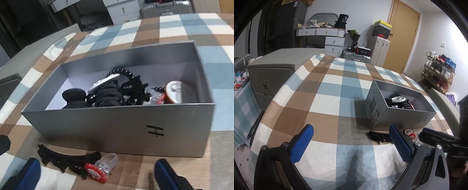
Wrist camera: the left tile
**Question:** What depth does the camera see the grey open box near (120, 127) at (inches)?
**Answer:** 4.8

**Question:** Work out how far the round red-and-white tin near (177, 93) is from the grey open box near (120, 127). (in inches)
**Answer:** 3.3

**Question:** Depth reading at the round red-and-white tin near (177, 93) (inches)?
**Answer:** 6.5

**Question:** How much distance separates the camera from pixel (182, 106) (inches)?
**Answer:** 3.6

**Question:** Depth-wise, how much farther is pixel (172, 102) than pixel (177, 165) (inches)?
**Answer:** 1.3

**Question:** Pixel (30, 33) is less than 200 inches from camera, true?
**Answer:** yes

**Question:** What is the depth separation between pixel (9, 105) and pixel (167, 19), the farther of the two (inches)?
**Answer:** 4.2

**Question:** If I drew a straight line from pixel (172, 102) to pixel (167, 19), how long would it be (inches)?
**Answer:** 15.0

